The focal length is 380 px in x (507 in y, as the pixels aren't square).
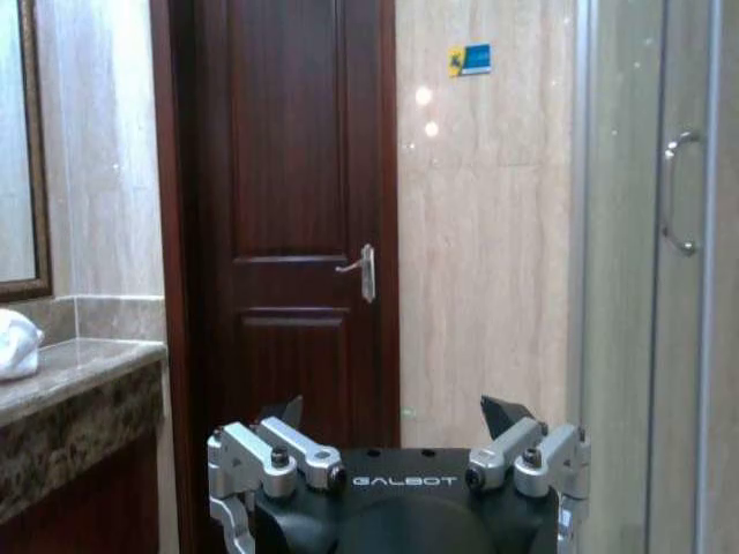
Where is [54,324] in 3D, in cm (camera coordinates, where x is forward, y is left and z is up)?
(128.2, 109.6, -11.2)

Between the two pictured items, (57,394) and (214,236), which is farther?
(214,236)

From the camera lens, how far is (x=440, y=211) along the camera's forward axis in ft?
3.767

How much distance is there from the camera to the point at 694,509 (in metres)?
0.647

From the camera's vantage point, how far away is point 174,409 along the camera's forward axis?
4.338 ft

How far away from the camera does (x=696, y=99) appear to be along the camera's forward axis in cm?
62.8

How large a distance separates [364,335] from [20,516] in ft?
3.114

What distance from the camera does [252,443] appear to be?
0.141 metres

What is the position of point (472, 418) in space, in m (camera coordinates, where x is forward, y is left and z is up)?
(1.165, -0.302, -0.317)

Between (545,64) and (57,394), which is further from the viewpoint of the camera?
(545,64)

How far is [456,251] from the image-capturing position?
1146 mm

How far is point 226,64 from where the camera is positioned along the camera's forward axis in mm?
1332

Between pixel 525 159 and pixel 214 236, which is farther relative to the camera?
pixel 214 236

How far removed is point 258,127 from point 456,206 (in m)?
0.724

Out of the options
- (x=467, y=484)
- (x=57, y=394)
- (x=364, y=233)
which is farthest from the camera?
(x=364, y=233)

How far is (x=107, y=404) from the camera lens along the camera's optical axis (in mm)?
1102

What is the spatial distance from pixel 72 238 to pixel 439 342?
133.7cm

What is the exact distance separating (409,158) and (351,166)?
0.222 m

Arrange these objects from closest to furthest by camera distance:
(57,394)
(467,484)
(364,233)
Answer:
(467,484)
(57,394)
(364,233)

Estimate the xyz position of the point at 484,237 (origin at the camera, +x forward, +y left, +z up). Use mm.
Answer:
(1130, -327, 100)

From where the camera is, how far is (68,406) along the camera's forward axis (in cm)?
98.0

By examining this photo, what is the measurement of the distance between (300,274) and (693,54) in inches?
42.97

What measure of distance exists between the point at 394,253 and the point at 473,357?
34.1 cm
